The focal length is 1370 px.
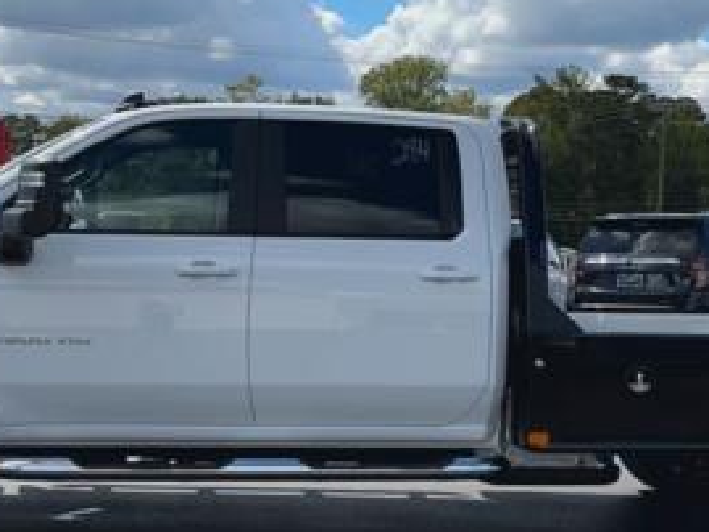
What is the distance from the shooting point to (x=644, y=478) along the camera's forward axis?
820 cm

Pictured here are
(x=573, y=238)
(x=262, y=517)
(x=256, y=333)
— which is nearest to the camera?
(x=256, y=333)

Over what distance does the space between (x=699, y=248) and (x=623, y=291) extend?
1.03 meters

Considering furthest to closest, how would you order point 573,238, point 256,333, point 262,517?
point 573,238 > point 262,517 > point 256,333

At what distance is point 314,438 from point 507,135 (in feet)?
6.05

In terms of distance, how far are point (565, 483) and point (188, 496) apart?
98.1 inches

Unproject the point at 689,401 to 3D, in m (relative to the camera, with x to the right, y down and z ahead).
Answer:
(1.64, 0.67, 6.68)

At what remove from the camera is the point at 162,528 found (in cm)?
728

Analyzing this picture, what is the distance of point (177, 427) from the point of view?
6.46 meters

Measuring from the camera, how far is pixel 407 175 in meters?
6.67

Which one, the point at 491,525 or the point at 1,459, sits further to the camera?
the point at 491,525

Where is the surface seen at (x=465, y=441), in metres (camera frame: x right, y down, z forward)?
(0.54, 0.86, 6.64)

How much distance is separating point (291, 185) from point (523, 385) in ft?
4.83

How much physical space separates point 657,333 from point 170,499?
307cm

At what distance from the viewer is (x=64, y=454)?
647cm

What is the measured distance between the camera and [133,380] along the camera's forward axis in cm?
635

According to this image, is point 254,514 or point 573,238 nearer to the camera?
point 254,514

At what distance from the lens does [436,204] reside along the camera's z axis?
6.63 m

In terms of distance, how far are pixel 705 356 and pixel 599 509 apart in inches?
75.3

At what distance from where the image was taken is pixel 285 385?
6420 mm

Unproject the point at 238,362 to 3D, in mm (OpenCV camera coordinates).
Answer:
(-543, 450, 6371)

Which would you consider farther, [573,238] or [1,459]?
[573,238]

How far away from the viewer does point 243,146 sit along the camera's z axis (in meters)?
6.55
